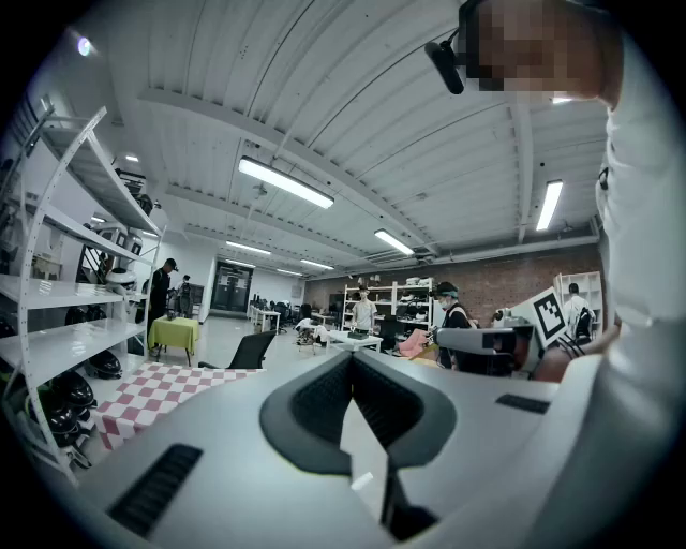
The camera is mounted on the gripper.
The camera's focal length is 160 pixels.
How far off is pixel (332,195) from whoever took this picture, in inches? Pixel (332,195) sits about 94.4 in away.
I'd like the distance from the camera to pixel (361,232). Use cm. 357.3 cm, roughly.
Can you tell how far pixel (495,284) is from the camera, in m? 2.813 m or so.
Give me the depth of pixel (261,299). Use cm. 543.9 cm, roughly.
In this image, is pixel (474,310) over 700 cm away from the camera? No
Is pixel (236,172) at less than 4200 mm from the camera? Yes
